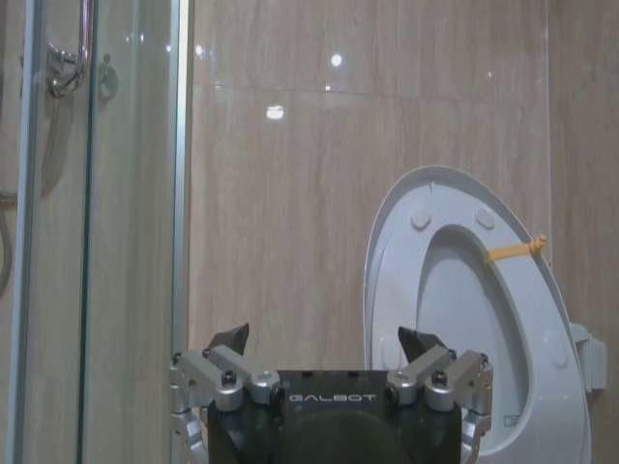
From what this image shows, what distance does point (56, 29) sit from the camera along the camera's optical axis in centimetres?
40.5

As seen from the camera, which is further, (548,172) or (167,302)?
(548,172)

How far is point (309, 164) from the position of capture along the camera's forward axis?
85.4cm

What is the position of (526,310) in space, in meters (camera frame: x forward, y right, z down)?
(0.537, 0.375, 0.095)

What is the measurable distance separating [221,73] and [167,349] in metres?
0.556

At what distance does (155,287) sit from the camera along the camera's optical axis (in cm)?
70.5

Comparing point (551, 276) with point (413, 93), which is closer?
point (551, 276)

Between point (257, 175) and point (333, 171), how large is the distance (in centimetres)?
20.2

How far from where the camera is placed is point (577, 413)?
470 mm

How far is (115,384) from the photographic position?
0.567 metres

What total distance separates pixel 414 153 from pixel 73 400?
0.835 m

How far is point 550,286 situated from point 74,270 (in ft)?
2.468

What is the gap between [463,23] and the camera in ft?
3.043

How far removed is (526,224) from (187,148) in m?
0.922

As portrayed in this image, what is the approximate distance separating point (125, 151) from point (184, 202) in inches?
8.90

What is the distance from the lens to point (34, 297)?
37.0 centimetres

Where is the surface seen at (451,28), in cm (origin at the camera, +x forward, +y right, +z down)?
(92.4, 42.0, -46.3)

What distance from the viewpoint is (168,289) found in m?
0.746

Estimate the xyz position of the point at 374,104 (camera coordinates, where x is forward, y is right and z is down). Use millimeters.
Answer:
(890, 185, -281)

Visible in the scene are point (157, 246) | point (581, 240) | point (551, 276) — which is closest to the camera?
point (551, 276)

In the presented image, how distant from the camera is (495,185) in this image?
2.872 ft

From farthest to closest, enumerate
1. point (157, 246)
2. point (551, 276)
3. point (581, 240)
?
point (581, 240)
point (157, 246)
point (551, 276)
